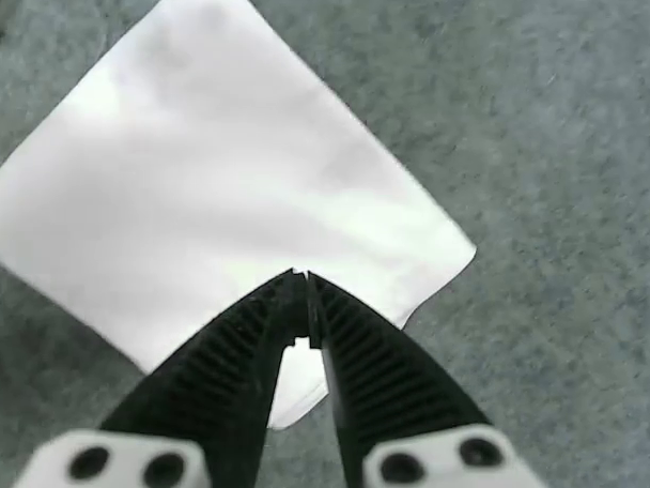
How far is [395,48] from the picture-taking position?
0.231 metres

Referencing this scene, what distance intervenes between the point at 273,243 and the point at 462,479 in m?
0.171

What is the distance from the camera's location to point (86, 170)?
8.46 inches

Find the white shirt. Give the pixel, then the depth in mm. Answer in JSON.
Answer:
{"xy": [218, 187], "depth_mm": 224}

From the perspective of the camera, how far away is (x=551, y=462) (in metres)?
0.284

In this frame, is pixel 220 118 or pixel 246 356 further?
pixel 220 118

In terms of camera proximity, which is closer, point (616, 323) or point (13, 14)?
point (13, 14)

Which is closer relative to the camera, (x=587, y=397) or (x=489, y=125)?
(x=489, y=125)

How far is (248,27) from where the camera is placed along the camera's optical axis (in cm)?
21.6

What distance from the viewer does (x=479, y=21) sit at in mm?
230

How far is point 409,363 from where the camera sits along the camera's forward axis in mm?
98

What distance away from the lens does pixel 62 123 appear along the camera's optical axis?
0.211 metres

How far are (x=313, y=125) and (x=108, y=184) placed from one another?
0.097 meters

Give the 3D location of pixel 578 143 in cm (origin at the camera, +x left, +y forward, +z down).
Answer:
(-12.8, 24.7, -5.1)

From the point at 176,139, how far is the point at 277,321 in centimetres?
13.5

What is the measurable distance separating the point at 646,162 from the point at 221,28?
0.224 meters

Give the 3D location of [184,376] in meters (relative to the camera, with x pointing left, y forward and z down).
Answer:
(0.027, 0.094, 0.025)

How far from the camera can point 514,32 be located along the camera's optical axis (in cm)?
23.1
